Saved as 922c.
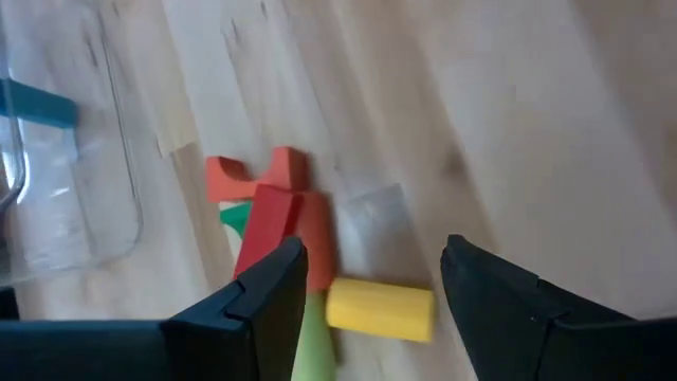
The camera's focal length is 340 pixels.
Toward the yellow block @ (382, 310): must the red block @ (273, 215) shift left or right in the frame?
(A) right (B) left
A
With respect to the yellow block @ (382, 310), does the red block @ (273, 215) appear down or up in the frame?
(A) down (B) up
B
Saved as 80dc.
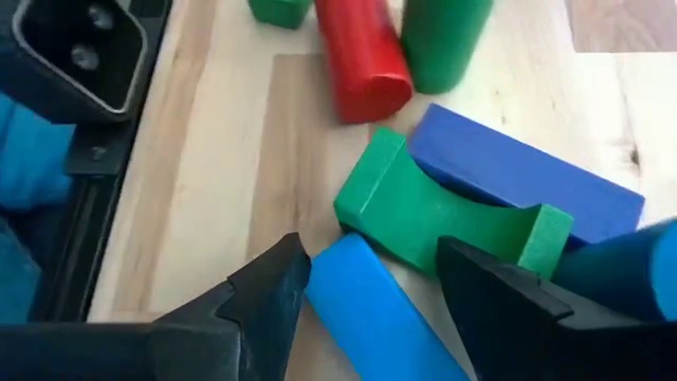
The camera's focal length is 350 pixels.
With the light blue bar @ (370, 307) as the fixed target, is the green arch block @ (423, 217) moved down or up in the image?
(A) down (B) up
A
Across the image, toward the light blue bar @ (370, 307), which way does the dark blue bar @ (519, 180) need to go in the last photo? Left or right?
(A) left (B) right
A
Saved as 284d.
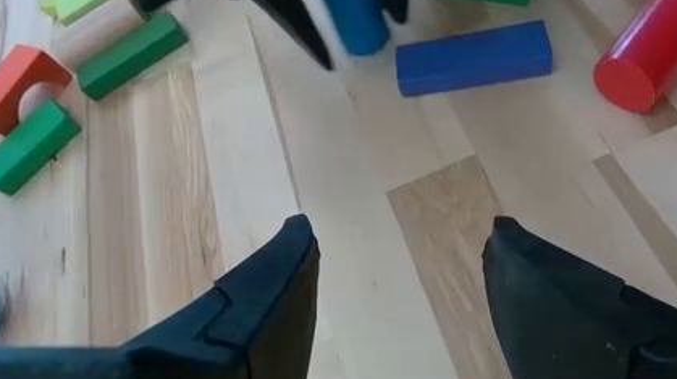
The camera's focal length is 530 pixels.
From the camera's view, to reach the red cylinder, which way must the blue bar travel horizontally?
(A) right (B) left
A
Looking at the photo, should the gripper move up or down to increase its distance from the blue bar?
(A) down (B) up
A
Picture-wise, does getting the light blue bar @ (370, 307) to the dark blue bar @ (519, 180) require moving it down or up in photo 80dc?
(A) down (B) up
B
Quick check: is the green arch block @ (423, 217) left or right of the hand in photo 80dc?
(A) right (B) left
A
